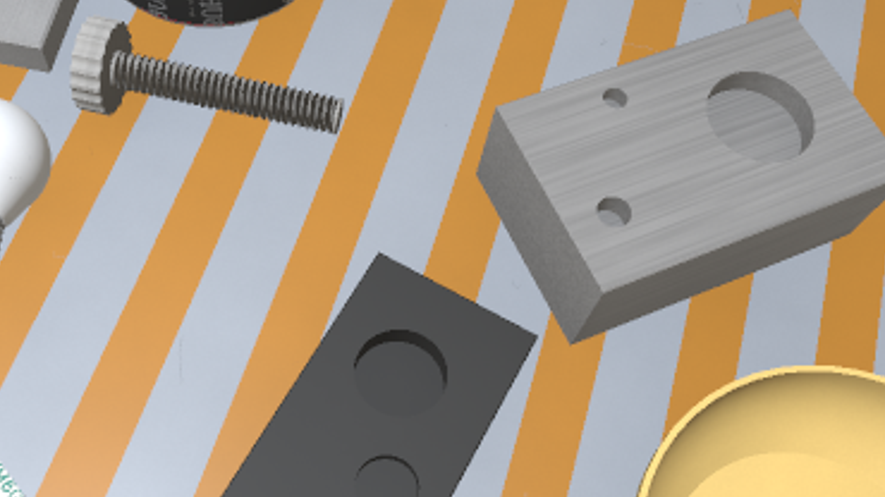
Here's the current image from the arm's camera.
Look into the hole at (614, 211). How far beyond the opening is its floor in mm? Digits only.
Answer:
6
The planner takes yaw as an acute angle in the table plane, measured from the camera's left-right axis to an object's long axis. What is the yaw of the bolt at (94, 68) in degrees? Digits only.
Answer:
10
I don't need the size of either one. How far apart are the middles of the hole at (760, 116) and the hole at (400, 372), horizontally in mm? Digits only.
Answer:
106
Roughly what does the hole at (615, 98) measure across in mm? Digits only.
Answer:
6
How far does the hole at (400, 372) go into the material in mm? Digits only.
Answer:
7
